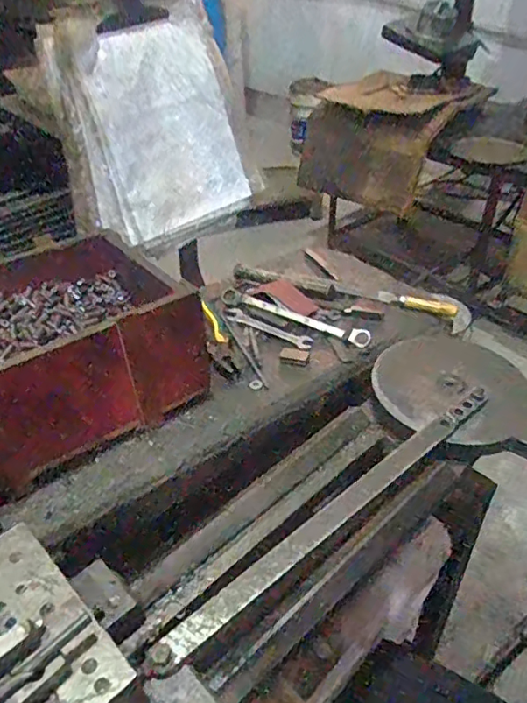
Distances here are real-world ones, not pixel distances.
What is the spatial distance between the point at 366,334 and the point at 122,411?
0.350m

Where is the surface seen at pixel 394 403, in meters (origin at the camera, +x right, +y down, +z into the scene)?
(0.155, 0.062, 0.648)

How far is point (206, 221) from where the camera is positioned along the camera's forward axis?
2.996ft

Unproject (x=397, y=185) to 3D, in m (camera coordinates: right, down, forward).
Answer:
(0.209, -0.260, 0.876)

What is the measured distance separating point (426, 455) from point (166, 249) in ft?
1.700

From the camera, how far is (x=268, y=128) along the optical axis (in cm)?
89.5

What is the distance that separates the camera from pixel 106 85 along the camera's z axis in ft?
2.499

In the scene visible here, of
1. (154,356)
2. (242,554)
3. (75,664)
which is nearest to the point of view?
(75,664)

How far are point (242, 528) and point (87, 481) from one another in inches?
7.55

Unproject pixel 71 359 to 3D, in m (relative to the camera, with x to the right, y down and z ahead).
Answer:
(-0.236, 0.010, 0.673)

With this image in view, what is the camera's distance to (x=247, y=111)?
0.893 meters

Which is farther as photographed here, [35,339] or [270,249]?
[270,249]

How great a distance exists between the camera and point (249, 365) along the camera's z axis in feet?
2.512

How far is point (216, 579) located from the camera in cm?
51.7

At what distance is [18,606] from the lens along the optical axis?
41.2cm

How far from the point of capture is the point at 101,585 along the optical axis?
0.473 metres

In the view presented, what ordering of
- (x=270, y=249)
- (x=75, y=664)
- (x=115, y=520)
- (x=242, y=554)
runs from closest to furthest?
(x=75, y=664) → (x=242, y=554) → (x=115, y=520) → (x=270, y=249)

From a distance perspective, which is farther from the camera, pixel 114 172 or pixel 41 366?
pixel 114 172

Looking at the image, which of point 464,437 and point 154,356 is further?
point 154,356

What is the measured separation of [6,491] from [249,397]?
0.308 meters

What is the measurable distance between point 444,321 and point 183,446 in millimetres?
442

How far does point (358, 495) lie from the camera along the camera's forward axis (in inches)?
21.80

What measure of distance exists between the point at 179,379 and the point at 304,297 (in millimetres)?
265
